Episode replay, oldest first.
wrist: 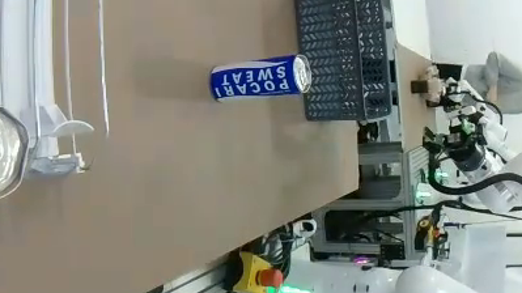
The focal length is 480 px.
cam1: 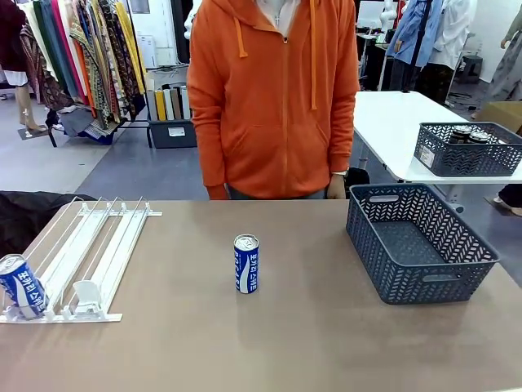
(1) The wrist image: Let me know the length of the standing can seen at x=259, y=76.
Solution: It's about 0.141 m long.
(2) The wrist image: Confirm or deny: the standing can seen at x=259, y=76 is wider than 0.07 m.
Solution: No
